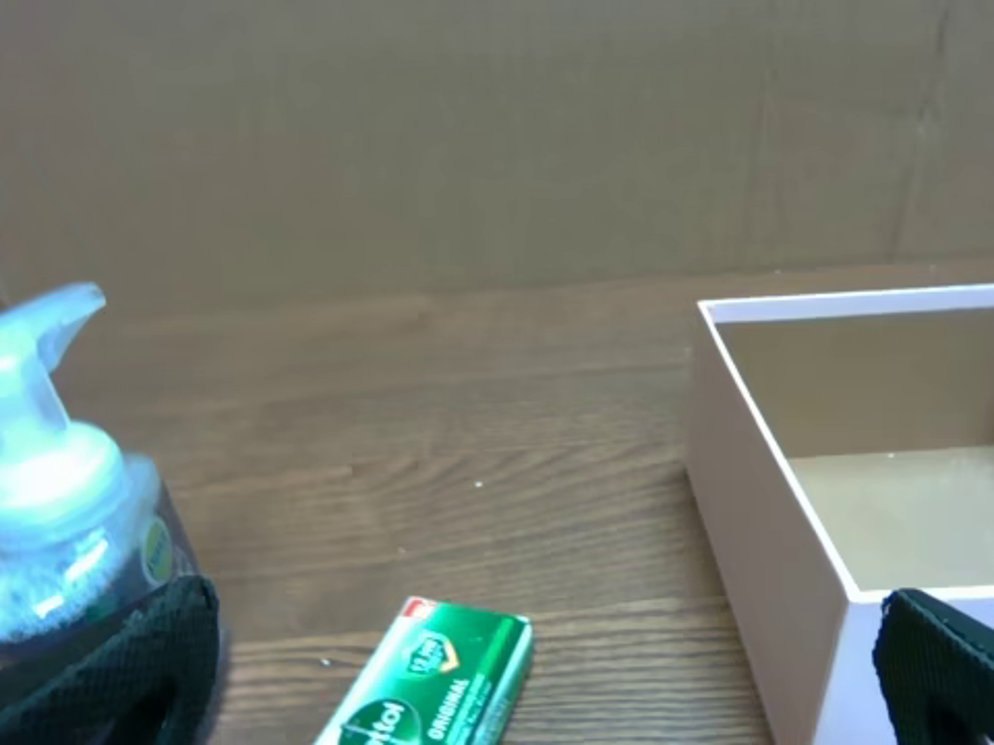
Sweeping across the picture rightward, which of the spray bottle at 65,503 or the green packet at 437,683 gets touched last? Answer: The green packet.
In a mirrored, selfie-style preview of this shot, which way from the green packet at 437,683 is the spray bottle at 65,503: right or left? Answer: Right.
Working up from the photo's lower edge, would the green packet at 437,683 be met sooner than the spray bottle at 65,503? Answer: Yes.
